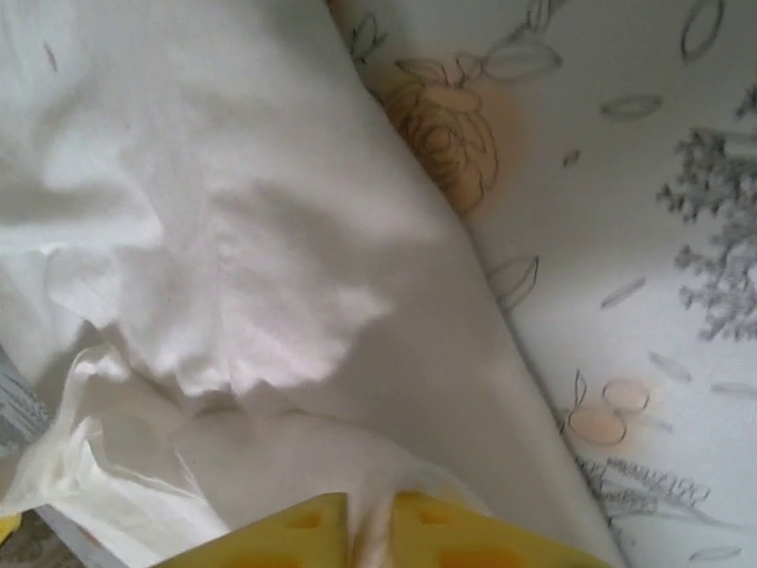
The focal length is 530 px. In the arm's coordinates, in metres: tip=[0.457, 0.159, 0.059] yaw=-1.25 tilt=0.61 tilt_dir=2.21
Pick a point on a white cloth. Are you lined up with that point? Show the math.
White cloth: pixel (198, 233)
Going straight down, the gripper lands at: (434, 425)
Gap right in the picture ≈ -0.064 m
Gap up in the picture ≈ 0.027 m
Picture right, in the arm's axes = (cos(yaw), sin(yaw)) = (cos(-1.25), sin(-1.25)) = (0.315, -0.949)
Picture up, in the arm's axes = (-sin(yaw), cos(yaw)) = (0.949, 0.315)
Move = gap right × picture right + gap up × picture up = -0.064 × (0.315, -0.949) + 0.027 × (0.949, 0.315) = (0.005, 0.069) m
Goal = tip + move = (0.457, 0.159) + (0.005, 0.069) = (0.462, 0.228) m
Distance to move = √(0.005² + 0.069²) = 0.069 m
Lined up (within 0.02 m)? 0.069 ≥ 0.02, so no
